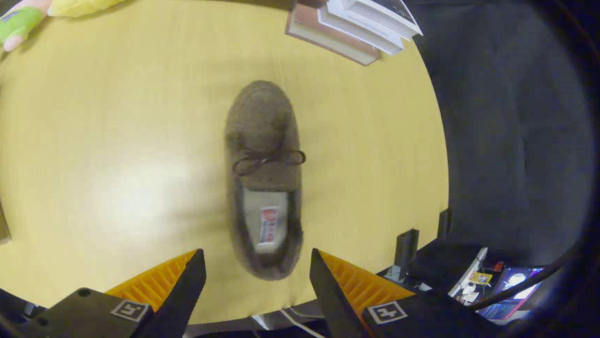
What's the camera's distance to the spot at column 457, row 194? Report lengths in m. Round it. Somewhere near 0.50 metres.
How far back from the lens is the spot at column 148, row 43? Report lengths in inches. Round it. Maybe 9 inches.
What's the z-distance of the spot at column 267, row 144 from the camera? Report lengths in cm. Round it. The camera is 21 centimetres from the spot at column 267, row 144.
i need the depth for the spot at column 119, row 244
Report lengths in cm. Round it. I'd estimate 19 centimetres.
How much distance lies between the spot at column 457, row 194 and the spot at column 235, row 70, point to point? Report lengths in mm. That's roughly 608 millimetres.
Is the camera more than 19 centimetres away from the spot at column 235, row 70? Yep.
